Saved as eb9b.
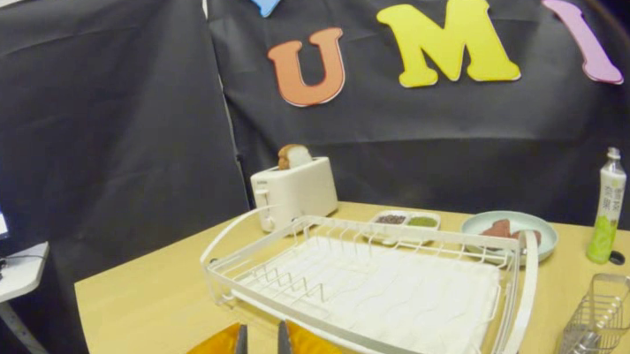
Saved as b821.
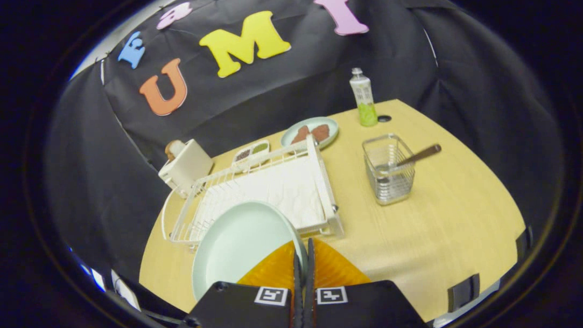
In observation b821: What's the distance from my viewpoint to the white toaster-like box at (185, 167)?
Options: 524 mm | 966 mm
524 mm

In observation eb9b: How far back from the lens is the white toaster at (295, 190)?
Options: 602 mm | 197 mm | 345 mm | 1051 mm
602 mm

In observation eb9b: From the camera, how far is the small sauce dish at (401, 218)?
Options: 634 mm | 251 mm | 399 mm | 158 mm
634 mm

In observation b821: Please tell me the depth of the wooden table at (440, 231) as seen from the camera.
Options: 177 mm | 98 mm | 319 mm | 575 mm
177 mm

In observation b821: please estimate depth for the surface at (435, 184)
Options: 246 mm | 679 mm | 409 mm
246 mm

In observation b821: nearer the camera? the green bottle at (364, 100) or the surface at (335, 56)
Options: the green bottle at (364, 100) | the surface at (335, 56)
the green bottle at (364, 100)

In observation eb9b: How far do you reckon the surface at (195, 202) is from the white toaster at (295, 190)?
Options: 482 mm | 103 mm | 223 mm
482 mm

